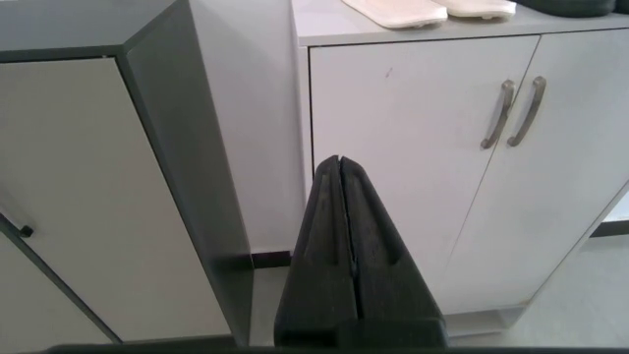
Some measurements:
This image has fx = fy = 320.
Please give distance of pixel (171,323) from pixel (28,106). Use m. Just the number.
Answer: 0.404
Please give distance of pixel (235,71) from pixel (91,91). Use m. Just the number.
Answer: 0.262
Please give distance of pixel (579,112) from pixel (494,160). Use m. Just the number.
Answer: 0.099
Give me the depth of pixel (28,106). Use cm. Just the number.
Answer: 29.1
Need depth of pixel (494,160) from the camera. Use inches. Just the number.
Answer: 15.2
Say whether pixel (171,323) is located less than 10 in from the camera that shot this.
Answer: no
